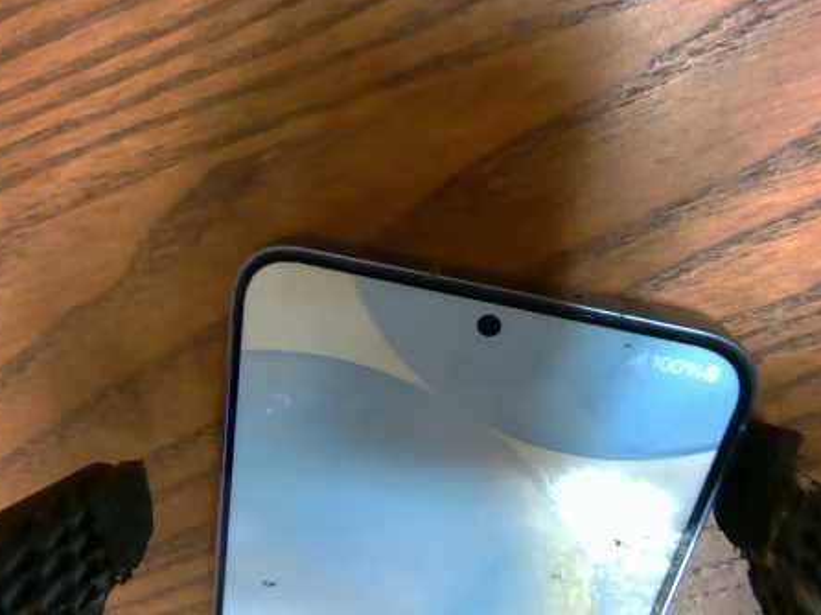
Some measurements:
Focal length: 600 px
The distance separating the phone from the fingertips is 16 mm.
